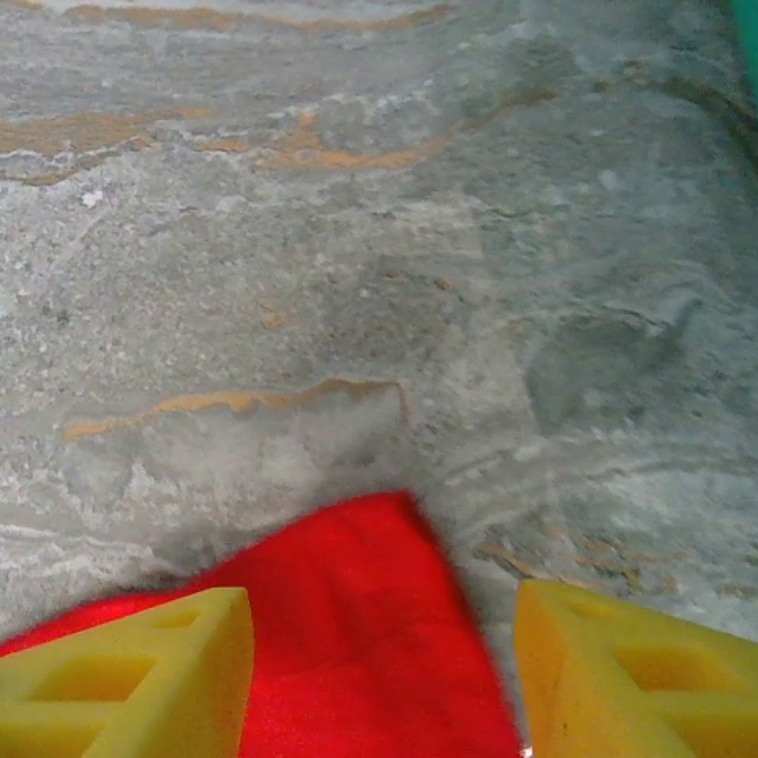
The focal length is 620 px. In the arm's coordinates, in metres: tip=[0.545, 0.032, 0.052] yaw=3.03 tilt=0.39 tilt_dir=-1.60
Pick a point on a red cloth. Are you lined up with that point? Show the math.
Red cloth: at (371, 664)
Where the gripper would land: (386, 560)
Gap right in the image ≈ -0.004 m
Gap up in the image ≈ -0.020 m
Image right, in the arm's axes = (cos(yaw), sin(yaw)) = (cos(3.03), sin(3.03)) = (-0.994, 0.111)
Image up, in the arm's axes = (-sin(yaw), cos(yaw)) = (-0.111, -0.994)
Move = gap right × image right + gap up × image up = -0.004 × (-0.994, 0.111) + (-0.020) × (-0.111, -0.994) = (0.006, 0.019) m
Goal = tip + move = (0.545, 0.032) + (0.006, 0.019) = (0.551, 0.051) m
Distance to move = √(0.006² + 0.019²) = 0.01992 m
Lined up (within 0.02 m)? 0.01992 < 0.02, so yes
